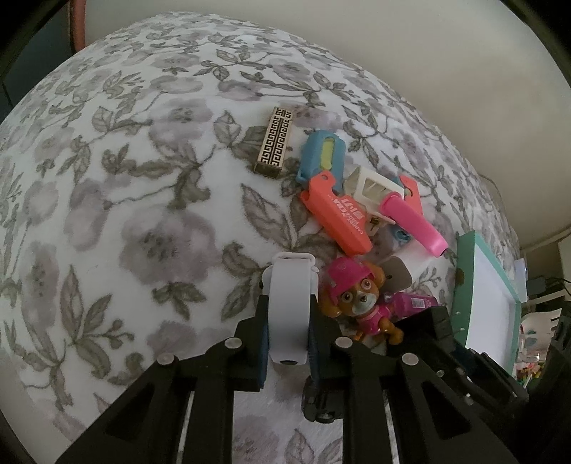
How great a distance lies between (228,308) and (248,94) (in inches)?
8.53

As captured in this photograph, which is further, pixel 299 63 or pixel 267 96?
pixel 299 63

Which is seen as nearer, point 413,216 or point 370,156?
point 413,216

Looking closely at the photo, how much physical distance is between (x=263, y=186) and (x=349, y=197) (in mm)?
68

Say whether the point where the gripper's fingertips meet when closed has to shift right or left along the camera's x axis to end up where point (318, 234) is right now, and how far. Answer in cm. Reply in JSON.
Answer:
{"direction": "right", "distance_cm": 2.6}

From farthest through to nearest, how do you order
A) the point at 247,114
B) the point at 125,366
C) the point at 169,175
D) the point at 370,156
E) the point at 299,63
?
the point at 299,63 → the point at 370,156 → the point at 247,114 → the point at 169,175 → the point at 125,366

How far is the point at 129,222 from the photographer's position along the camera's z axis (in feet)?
0.414

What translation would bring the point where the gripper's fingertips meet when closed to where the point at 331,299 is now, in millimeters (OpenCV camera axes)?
(30, 0, 4)

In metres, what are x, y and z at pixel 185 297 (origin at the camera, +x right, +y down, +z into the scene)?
(-0.062, 0.033, 0.125)

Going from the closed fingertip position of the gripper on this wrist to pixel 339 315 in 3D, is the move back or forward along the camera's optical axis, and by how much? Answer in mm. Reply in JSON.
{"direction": "forward", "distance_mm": 22}

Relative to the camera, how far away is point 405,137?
10.41 inches

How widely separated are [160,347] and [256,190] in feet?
0.430

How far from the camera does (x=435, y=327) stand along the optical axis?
0.385 ft

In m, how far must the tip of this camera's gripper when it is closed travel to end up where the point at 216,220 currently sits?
0.072

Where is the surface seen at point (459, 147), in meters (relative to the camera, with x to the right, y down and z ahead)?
(0.423, -0.236, 0.363)

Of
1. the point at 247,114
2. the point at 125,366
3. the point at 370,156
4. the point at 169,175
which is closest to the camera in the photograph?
the point at 125,366

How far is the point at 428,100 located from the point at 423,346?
49.1 cm

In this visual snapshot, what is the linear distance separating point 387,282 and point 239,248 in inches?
4.39

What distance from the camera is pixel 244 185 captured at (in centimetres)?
16.1

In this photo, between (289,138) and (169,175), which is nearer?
(169,175)

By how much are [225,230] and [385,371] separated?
126 mm

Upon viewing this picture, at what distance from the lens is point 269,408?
0.118 metres

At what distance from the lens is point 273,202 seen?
0.164 metres

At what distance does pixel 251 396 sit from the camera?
11.8 centimetres

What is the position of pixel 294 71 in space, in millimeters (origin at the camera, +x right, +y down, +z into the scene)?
(15, -248, 241)

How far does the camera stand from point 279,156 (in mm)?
164

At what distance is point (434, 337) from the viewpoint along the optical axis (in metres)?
0.115
